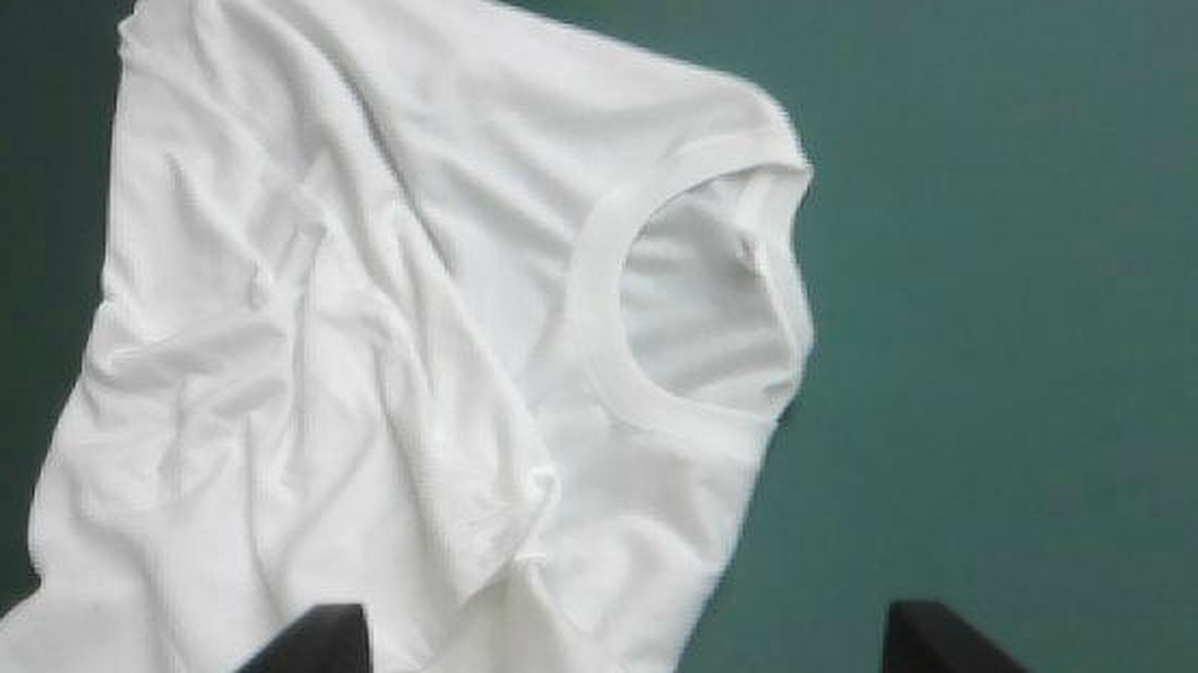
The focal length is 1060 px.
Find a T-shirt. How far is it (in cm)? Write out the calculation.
Position in the image: (352, 363)
Edges: (68, 403), (732, 549)
Apparent size = √((732 - 68)² + (549 - 403)²) = 680 px
Physical size ≈ 28.3 cm
Distance = focal length · physical size / apparent size = 1060 · 28.3 / 680 = 44.1 cm
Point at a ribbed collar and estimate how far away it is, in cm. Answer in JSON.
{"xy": [596, 298], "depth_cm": 47.4}
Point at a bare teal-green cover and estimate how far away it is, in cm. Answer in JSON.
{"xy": [1065, 257], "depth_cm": 48.2}
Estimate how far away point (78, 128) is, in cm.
52.9
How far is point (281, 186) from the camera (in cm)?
50.1
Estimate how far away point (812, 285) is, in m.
0.477
